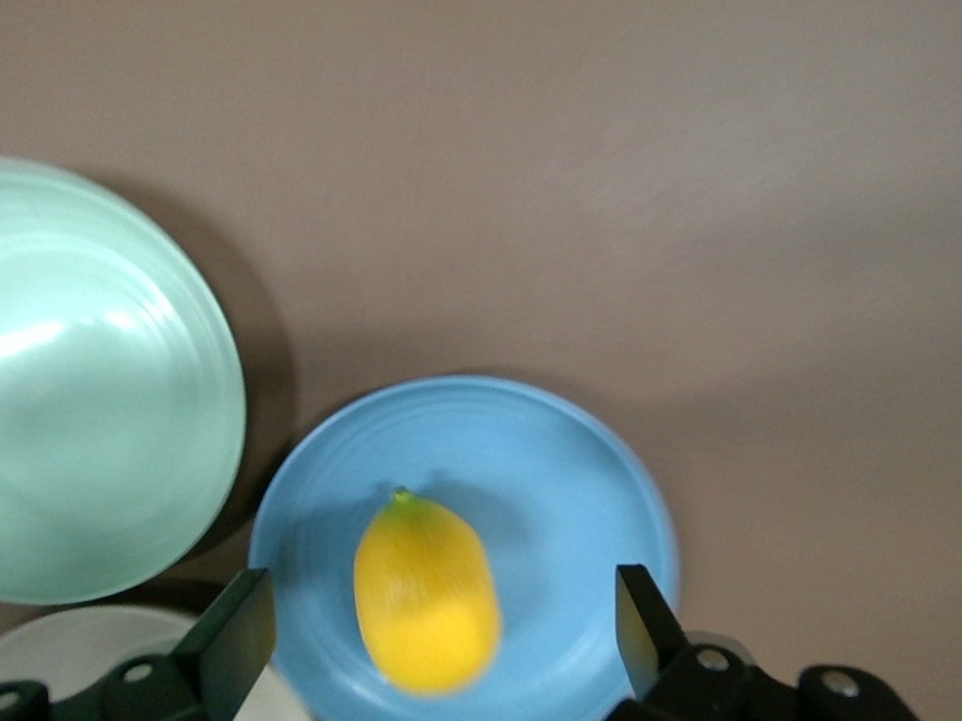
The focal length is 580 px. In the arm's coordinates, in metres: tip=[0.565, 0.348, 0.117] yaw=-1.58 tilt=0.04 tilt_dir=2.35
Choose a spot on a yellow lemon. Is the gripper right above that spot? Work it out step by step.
Yellow lemon: at (424, 595)
Spot straight below the gripper: (467, 449)
Offset right in the picture: about -0.016 m
Offset up in the picture: about -0.044 m
Picture right, in the arm's axes = (cos(yaw), sin(yaw)) = (cos(-1.58), sin(-1.58)) = (-0.009, -1.000)
Picture up, in the arm's axes = (-sin(yaw), cos(yaw)) = (1.000, -0.009)
Move = offset right * picture right + offset up * picture up = -0.016 * (-0.009, -1.000) + (-0.044) * (1.000, -0.009) = (-0.044, 0.016) m
Goal = tip + move = (0.565, 0.348) + (-0.044, 0.016) = (0.521, 0.364) m
Distance to move = sqrt((-0.044)^2 + 0.016^2) = 0.047 m
Lined up (within 0.02 m)? 0.047 >= 0.02, so no
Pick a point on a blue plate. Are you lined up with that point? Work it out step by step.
Blue plate: at (588, 479)
Spot straight below the gripper: (467, 449)
Offset right in the picture: about 0.059 m
Offset up in the picture: about -0.015 m
Picture right, in the arm's axes = (cos(yaw), sin(yaw)) = (cos(-1.58), sin(-1.58)) = (-0.009, -1.000)
Picture up, in the arm's axes = (-sin(yaw), cos(yaw)) = (1.000, -0.009)
Move = offset right * picture right + offset up * picture up = 0.059 * (-0.009, -1.000) + (-0.015) * (1.000, -0.009) = (-0.016, -0.059) m
Goal = tip + move = (0.565, 0.348) + (-0.016, -0.059) = (0.549, 0.289) m
Distance to move = sqrt((-0.016)^2 + (-0.059)^2) = 0.061 m
Lined up (within 0.02 m)? 0.061 >= 0.02, so no
